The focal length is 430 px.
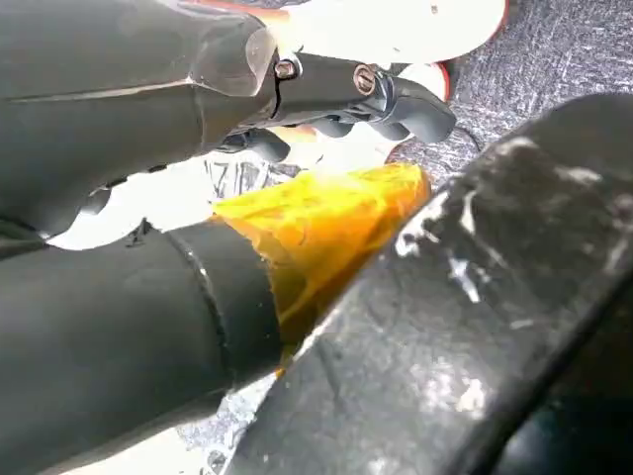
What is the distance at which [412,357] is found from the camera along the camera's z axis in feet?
0.123

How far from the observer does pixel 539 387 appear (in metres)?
0.033

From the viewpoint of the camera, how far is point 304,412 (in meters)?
0.042

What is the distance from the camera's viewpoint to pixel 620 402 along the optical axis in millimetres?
31

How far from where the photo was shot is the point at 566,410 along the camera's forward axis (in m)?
0.032

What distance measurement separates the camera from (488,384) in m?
0.033

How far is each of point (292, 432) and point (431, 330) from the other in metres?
0.017

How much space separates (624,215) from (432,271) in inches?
0.71

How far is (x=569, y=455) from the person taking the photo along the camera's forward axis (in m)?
0.031

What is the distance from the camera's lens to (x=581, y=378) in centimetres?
3.2

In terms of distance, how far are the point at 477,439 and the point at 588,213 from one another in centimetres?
2.3

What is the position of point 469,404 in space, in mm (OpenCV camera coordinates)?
(12, 13, 33)

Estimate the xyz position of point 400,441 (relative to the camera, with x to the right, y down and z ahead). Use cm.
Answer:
(0.7, 1.7, 3.5)

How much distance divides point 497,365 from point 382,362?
1.0cm

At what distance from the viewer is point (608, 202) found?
0.038 metres

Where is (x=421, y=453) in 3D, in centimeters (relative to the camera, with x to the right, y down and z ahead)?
(0.9, 1.8, 3.4)
